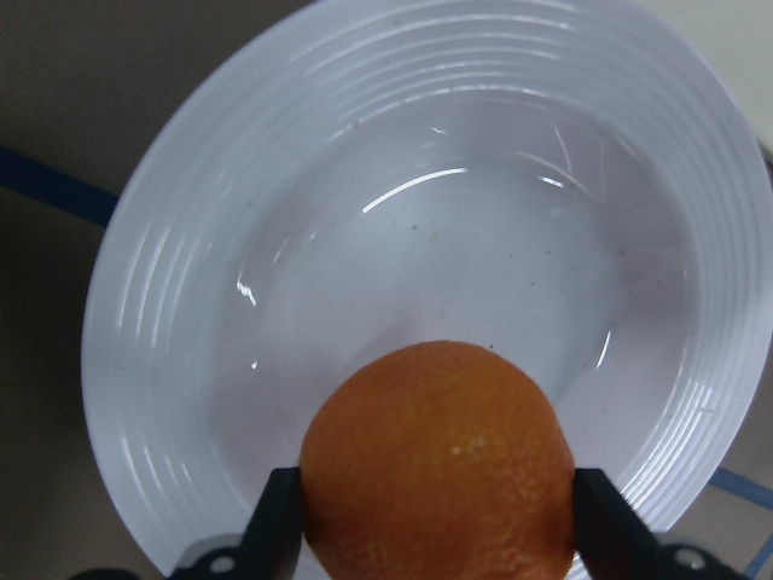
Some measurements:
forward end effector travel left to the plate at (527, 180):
3.3 cm
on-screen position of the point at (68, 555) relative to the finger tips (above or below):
below
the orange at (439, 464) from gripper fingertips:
2.9 cm
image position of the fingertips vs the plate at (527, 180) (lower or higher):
lower
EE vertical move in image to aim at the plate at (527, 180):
up
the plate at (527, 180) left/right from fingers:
3.2 cm right
